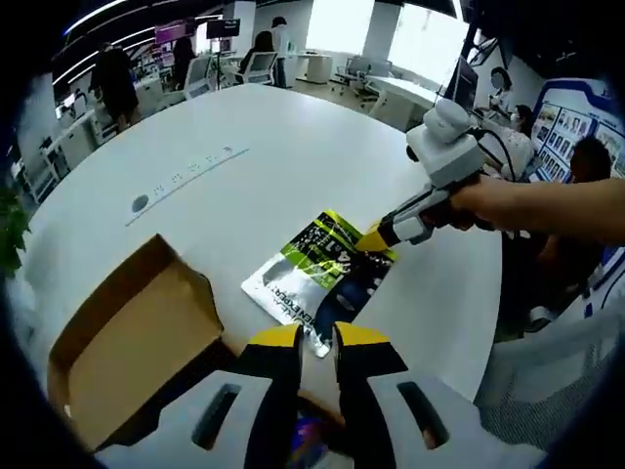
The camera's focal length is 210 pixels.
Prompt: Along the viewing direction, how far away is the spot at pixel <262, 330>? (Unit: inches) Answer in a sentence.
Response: The camera is separated from the spot at pixel <262, 330> by 7.6 inches.

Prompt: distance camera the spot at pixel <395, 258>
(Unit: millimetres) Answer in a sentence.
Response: Relative to the camera, the spot at pixel <395, 258> sits at a depth of 270 millimetres.

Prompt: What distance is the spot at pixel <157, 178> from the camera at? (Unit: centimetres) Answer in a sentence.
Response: From where the picture was taken, the spot at pixel <157, 178> is about 30.6 centimetres away.

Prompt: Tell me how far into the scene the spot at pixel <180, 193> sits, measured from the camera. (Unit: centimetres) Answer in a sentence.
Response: The spot at pixel <180, 193> is at a depth of 28.9 centimetres.

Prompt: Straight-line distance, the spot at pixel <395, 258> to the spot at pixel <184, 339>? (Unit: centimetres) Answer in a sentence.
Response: The distance separating the spot at pixel <395, 258> and the spot at pixel <184, 339> is roughly 26.0 centimetres.

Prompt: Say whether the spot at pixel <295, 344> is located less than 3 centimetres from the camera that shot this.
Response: No.

